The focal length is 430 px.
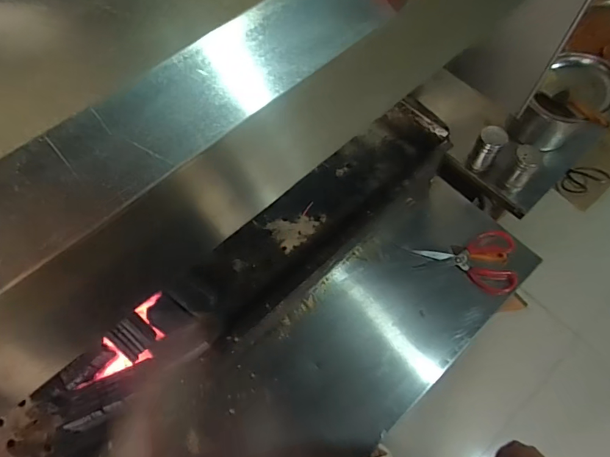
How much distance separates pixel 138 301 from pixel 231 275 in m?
0.152

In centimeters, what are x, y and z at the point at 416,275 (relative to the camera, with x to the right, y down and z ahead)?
(20.4, 8.6, 76.8)

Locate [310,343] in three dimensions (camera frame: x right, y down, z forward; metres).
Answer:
(0.011, 0.202, 0.750)

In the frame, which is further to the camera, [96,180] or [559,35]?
[559,35]

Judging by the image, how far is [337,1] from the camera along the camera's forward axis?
0.193 m

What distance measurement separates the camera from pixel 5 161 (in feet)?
0.489

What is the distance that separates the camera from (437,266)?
772 mm

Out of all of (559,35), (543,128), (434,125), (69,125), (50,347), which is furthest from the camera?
(543,128)

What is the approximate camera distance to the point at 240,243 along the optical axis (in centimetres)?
73.2

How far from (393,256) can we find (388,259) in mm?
10

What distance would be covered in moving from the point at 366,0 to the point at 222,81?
8.1cm

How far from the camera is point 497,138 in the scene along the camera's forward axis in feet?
2.508

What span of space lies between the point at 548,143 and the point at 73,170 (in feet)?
3.038

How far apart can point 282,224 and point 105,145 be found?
1.907ft

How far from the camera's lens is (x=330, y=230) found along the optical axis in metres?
0.692

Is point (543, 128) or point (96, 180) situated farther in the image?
point (543, 128)

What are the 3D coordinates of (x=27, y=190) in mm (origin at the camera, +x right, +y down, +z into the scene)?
(-96, -13, 153)

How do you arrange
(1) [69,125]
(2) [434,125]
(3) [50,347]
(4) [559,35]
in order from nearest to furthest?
1. (1) [69,125]
2. (4) [559,35]
3. (3) [50,347]
4. (2) [434,125]

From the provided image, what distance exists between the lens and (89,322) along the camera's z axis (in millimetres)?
573

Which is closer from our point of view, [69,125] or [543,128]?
[69,125]

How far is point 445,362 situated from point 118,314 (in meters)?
0.516

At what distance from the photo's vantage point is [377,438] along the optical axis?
26.03 inches

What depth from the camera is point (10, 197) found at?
0.494 ft
